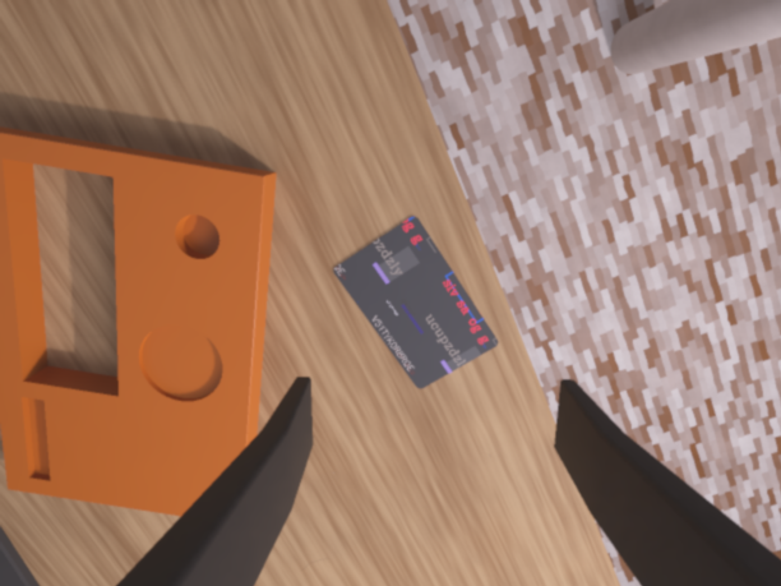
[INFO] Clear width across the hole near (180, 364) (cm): 5
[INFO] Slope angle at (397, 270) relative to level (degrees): 0
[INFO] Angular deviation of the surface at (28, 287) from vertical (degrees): 0
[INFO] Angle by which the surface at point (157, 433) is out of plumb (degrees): 90
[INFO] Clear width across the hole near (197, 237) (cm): 2
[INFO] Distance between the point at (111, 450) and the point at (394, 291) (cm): 19
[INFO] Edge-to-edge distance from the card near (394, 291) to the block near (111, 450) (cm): 3
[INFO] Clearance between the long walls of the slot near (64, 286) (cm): 5
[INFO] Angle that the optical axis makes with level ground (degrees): 72
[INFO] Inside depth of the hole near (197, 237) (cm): 1
